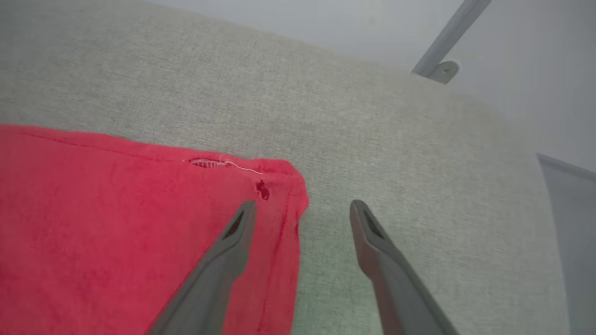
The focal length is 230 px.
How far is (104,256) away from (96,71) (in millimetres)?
151

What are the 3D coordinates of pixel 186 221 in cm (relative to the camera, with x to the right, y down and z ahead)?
(-7.2, 3.5, 14.8)

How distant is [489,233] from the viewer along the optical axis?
19.6 cm

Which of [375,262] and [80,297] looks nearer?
[375,262]

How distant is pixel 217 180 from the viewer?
6.37 inches

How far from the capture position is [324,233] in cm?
16.5

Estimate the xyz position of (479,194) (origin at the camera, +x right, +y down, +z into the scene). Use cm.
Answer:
(17.1, 2.6, 21.2)

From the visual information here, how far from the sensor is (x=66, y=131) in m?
0.157

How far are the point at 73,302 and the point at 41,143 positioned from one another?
10.7 cm

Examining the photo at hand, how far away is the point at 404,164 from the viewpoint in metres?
0.208

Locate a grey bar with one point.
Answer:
(447, 41)

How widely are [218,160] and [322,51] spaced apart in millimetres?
173

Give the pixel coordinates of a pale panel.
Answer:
(568, 223)

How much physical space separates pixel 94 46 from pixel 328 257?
26.5cm

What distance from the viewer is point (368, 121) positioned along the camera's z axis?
0.221 meters

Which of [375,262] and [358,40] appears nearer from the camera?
[375,262]

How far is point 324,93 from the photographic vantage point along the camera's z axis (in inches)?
8.85

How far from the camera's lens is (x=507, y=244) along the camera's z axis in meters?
0.194

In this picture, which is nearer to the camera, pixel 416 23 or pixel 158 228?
pixel 158 228
